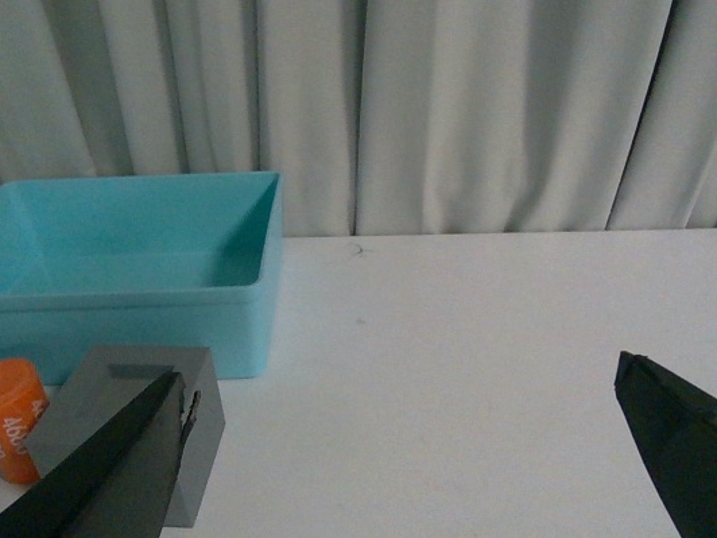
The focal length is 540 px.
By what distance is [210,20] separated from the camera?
517mm

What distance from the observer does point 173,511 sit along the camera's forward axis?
0.35 metres

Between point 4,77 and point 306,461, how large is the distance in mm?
506

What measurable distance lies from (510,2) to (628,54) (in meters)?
0.14

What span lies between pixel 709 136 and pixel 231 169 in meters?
0.55

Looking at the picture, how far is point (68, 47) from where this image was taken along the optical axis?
0.56m

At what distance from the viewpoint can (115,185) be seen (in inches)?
23.65

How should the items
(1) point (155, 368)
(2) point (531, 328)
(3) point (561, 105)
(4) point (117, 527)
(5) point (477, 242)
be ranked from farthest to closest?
(5) point (477, 242)
(3) point (561, 105)
(2) point (531, 328)
(1) point (155, 368)
(4) point (117, 527)

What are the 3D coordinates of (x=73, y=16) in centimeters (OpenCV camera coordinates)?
(-30.1, -26.7, 54.3)

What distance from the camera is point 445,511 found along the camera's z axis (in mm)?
372

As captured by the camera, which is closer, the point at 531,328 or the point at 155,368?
the point at 155,368

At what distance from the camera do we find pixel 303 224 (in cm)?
68.3

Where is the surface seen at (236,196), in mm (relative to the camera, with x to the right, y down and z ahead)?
(-142, -84, 615)

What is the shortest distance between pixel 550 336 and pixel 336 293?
0.22 m

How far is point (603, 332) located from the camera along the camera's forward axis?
53.7cm

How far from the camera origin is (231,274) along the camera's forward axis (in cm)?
61.5

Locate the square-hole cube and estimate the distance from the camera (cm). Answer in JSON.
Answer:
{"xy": [96, 406], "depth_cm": 33.8}

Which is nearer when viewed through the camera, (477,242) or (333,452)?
(333,452)
